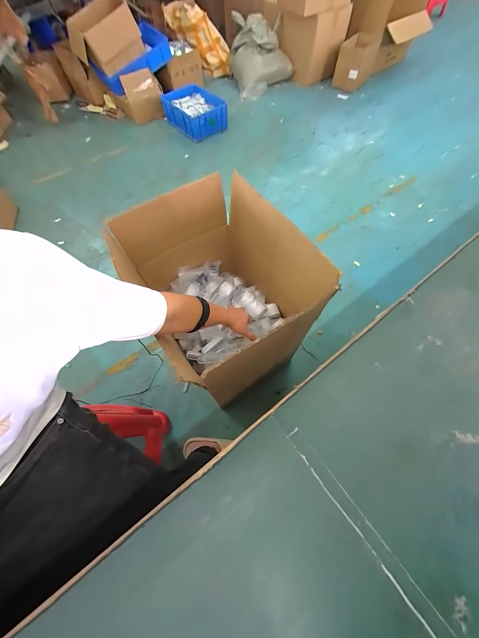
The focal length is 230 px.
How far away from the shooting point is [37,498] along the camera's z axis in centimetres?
35.9

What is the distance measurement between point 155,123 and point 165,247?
1.912m

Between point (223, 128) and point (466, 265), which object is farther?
point (223, 128)

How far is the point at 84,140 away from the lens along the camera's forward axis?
6.371 ft

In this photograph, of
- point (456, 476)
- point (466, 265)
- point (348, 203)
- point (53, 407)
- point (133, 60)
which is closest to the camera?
point (456, 476)

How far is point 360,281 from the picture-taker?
4.090 ft

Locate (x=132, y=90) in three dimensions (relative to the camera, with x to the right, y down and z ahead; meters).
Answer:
(-0.857, -1.829, 1.865)

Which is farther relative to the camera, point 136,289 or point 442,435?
point 136,289

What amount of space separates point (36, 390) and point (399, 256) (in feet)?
5.289

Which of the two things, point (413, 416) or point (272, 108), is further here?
point (272, 108)

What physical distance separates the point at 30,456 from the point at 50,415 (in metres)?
0.065

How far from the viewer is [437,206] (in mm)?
1448

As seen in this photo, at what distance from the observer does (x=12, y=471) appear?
0.355 metres

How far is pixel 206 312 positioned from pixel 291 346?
0.353m

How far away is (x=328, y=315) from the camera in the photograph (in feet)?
3.783

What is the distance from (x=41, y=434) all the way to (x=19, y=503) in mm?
93

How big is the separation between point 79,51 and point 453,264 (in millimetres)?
2807

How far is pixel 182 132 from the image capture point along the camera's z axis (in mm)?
1953

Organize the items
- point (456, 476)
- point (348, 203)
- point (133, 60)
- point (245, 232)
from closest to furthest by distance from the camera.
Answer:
point (456, 476)
point (245, 232)
point (348, 203)
point (133, 60)

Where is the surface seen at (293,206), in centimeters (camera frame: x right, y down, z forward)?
(35.3, -74.4, 153.2)

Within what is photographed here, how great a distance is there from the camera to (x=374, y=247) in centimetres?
133.5

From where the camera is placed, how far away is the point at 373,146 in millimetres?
1701

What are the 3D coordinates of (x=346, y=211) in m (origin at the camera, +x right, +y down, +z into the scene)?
(0.667, -0.672, 1.457)
